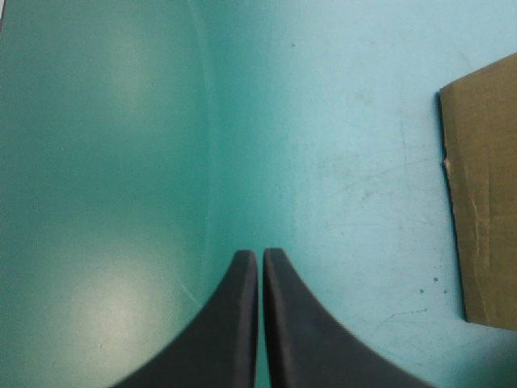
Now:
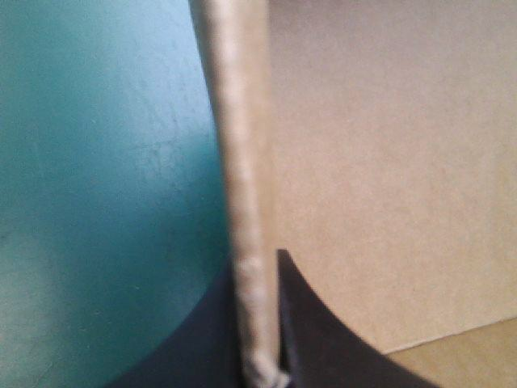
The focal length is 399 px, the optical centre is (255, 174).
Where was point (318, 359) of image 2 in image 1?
on the gripper
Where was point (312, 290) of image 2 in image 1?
on the gripper
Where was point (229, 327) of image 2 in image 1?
on the gripper
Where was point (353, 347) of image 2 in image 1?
on the gripper
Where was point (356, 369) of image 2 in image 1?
on the gripper
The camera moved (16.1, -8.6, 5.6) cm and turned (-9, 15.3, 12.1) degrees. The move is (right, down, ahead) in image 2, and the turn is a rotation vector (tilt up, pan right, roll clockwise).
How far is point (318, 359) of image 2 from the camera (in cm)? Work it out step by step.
Match in image 1: it moves with the camera, so can't triangulate
Depth by eye: about 6.5 cm
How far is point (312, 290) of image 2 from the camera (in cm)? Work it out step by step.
Match in image 1: it moves with the camera, so can't triangulate
Depth by eye: about 9.2 cm
